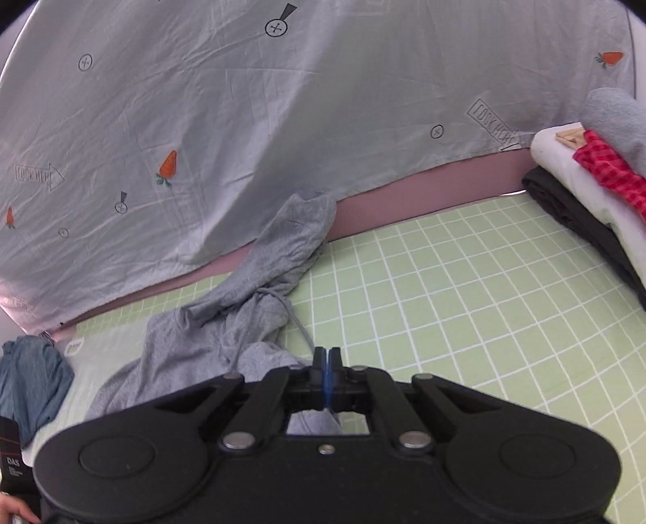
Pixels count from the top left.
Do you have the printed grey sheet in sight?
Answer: Yes.
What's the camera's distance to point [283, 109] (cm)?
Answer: 36.3
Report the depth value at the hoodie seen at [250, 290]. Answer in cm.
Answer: 42.4
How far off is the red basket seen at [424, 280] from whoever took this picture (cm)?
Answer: Not visible.
